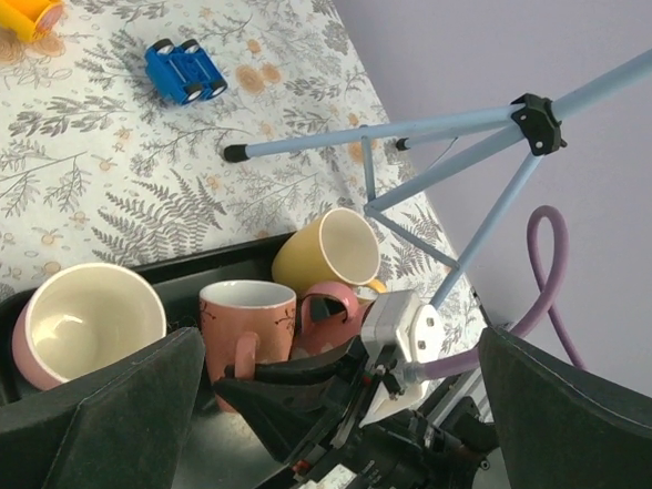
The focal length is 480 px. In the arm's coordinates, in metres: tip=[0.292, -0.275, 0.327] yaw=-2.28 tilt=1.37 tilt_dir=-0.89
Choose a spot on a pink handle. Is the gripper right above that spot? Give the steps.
Pink handle: pixel (326, 288)
Where the gripper would land: (75, 419)
Gap right in the image: about 0.163 m
Gap up in the image: about 0.122 m
Image right, in the arm's axes = (cos(yaw), sin(yaw)) = (cos(-2.28), sin(-2.28)) = (-0.651, -0.759)
Image up, in the arm's axes = (-sin(yaw), cos(yaw)) = (0.759, -0.651)
Move = gap right * image right + gap up * image up = 0.163 * (-0.651, -0.759) + 0.122 * (0.759, -0.651) = (-0.014, -0.203) m
Target = tip + move = (0.292, -0.275) + (-0.014, -0.203) = (0.278, -0.478) m
Length of the move = sqrt((-0.014)^2 + (-0.203)^2) = 0.203 m
Lined up (within 0.02 m)? 0.203 >= 0.02, so no
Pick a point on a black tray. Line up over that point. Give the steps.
Black tray: pixel (228, 482)
Where the gripper would land: (75, 419)
Gap right in the image: about 0.137 m
Gap up in the image: about -0.043 m
Image right, in the arm's axes = (cos(yaw), sin(yaw)) = (cos(-2.28), sin(-2.28)) = (-0.651, -0.759)
Image up, in the arm's axes = (-sin(yaw), cos(yaw)) = (0.759, -0.651)
Move = gap right * image right + gap up * image up = 0.137 * (-0.651, -0.759) + (-0.043) * (0.759, -0.651) = (-0.122, -0.076) m
Target = tip + move = (0.292, -0.275) + (-0.122, -0.076) = (0.170, -0.351) m
Length of the move = sqrt((-0.122)^2 + (-0.076)^2) = 0.144 m
Already lined up (within 0.02 m)? 0.144 >= 0.02, so no
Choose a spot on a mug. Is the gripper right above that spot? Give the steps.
Mug: pixel (329, 252)
Where the gripper would land: (75, 419)
Gap right in the image: about 0.175 m
Gap up in the image: about 0.169 m
Image right, in the arm's axes = (cos(yaw), sin(yaw)) = (cos(-2.28), sin(-2.28)) = (-0.651, -0.759)
Image up, in the arm's axes = (-sin(yaw), cos(yaw)) = (0.759, -0.651)
Move = gap right * image right + gap up * image up = 0.175 * (-0.651, -0.759) + 0.169 * (0.759, -0.651) = (0.014, -0.243) m
Target = tip + move = (0.292, -0.275) + (0.014, -0.243) = (0.306, -0.518) m
Length of the move = sqrt(0.014^2 + (-0.243)^2) = 0.243 m
Lined up (within 0.02 m)? 0.243 >= 0.02, so no
